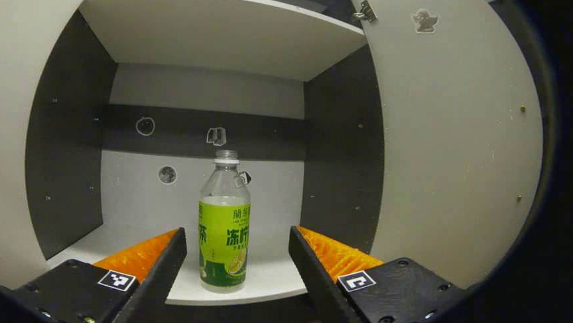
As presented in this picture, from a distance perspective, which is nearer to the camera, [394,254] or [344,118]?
[394,254]

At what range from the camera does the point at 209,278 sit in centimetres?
22.6

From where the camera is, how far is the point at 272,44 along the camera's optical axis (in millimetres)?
341

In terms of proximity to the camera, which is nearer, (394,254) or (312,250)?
(312,250)

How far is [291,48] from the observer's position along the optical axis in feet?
1.180

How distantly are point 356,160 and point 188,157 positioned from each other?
34.1cm

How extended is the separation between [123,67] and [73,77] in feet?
0.682

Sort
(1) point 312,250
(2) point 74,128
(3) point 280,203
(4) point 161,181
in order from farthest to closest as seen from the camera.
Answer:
(3) point 280,203 > (4) point 161,181 > (2) point 74,128 > (1) point 312,250

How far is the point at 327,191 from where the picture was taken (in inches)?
17.83

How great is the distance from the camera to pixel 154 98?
38.4cm

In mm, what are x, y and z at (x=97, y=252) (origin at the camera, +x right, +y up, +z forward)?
(-306, -199, 227)

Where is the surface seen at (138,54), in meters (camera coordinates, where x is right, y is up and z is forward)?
(-0.300, 0.249, 0.316)

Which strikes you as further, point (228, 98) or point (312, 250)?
point (228, 98)

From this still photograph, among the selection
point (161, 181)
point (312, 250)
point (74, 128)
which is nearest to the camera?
point (312, 250)

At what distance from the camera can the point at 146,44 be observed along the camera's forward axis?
0.940 feet

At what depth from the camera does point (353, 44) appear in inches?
13.02

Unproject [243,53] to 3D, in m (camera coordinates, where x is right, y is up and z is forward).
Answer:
(-0.080, 0.244, 0.374)

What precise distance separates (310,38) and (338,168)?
280 mm

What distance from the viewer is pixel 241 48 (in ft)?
1.163

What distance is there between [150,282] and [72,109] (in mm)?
326

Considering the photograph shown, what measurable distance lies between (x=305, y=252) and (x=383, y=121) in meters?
0.258

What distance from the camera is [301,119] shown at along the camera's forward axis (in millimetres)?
548

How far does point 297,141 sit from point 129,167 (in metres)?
0.406
